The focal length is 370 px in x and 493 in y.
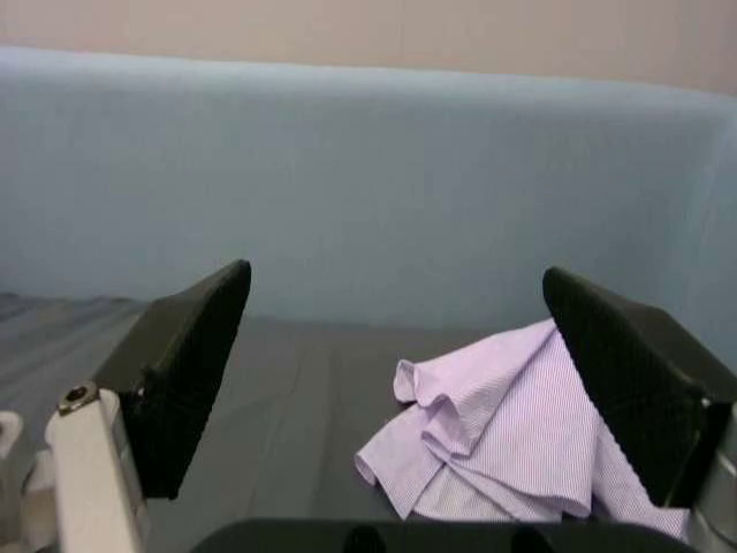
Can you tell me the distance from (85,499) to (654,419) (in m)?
0.111

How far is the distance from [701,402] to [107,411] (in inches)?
4.50

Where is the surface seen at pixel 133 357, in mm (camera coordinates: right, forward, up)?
(-51, 82, -13)

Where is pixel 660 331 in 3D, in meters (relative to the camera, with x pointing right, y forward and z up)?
(0.071, 0.089, -0.009)

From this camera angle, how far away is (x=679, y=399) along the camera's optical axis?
0.248 ft

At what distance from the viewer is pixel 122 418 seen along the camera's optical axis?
0.238 ft

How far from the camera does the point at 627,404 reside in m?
0.090

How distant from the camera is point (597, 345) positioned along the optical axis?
0.100 m

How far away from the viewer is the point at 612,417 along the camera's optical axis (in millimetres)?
96

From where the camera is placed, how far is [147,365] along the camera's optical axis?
0.078m

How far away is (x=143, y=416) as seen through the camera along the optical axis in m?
0.073

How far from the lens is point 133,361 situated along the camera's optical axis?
0.081 metres
